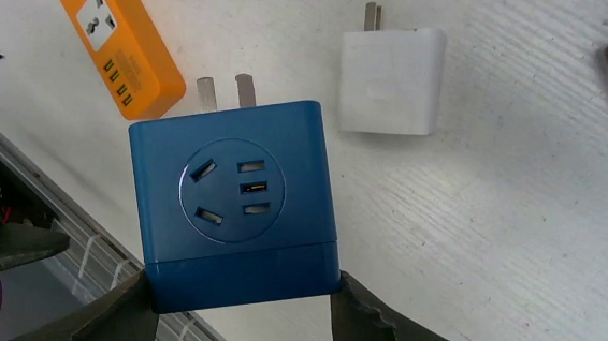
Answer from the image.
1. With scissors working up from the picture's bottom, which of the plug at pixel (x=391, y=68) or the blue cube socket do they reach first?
the blue cube socket
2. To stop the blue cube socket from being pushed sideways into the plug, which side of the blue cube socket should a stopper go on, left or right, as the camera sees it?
right
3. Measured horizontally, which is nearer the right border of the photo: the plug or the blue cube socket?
the plug
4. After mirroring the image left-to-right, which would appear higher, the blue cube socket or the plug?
the plug
